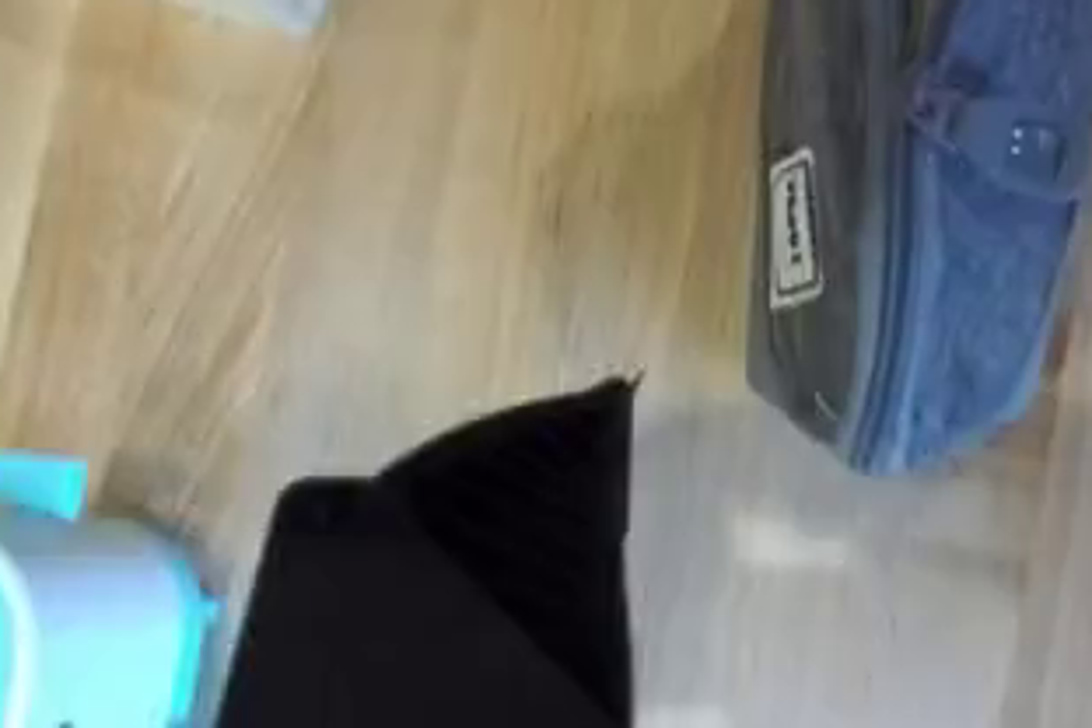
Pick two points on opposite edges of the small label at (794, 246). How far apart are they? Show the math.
Actual size ≈ 3.8 cm
Edge pixels: (794, 152), (794, 306)
Apparent size = 306 - 152 = 154 px
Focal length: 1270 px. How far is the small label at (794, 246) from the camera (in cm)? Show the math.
Depth = focal length × actual size / apparent size = 1270 × 3.8 / 154 = 31.3 cm
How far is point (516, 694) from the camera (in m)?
0.114
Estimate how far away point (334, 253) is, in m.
0.392
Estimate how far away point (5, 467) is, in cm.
33.3
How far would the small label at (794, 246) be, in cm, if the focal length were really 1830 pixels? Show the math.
Depth = focal length × actual size / apparent size = 1830 × 3.8 / 154 = 45.2 cm
